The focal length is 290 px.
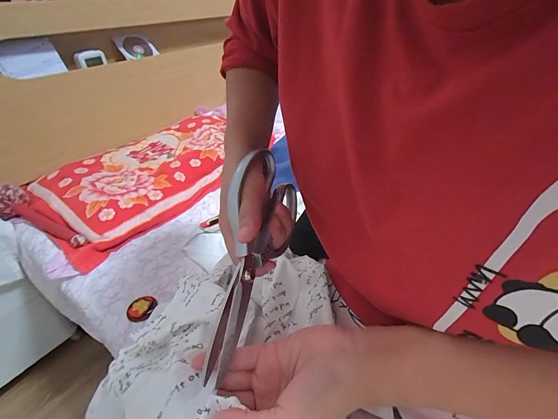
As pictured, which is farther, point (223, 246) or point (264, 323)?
point (223, 246)

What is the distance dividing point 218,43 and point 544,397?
1358 mm

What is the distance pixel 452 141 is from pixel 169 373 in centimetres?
25.8

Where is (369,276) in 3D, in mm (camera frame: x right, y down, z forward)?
(77, 57, 247)

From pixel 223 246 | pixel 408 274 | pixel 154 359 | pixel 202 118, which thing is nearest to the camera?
pixel 408 274

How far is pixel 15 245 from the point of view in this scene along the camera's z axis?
0.664m

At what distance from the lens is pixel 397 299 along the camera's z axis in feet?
0.735

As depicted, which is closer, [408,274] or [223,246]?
[408,274]

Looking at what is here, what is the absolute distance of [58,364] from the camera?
0.812 m

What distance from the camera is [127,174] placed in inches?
31.26

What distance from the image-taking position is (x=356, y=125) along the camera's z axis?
20.5 cm

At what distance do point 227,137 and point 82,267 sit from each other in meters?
0.442

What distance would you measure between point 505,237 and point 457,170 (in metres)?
0.040

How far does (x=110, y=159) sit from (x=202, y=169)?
0.924 ft

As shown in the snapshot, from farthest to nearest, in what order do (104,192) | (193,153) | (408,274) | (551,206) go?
(193,153), (104,192), (408,274), (551,206)

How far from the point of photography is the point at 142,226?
0.667 meters

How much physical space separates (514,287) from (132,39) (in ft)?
4.046

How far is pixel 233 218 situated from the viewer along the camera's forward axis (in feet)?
0.830

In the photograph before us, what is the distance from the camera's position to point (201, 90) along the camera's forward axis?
1.161m

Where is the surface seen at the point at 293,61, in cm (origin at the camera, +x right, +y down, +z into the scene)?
(1.2, -12.3, 24.2)

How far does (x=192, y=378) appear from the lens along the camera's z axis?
22.4 cm

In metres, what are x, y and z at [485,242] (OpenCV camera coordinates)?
(0.106, 0.017, 0.150)
